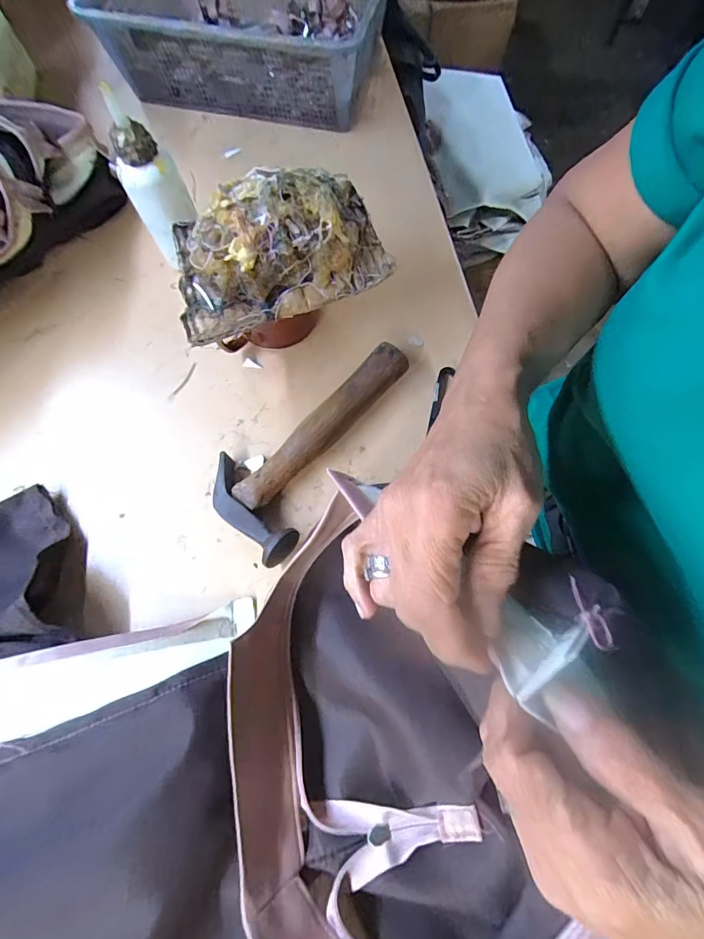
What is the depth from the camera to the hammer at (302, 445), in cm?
34.4
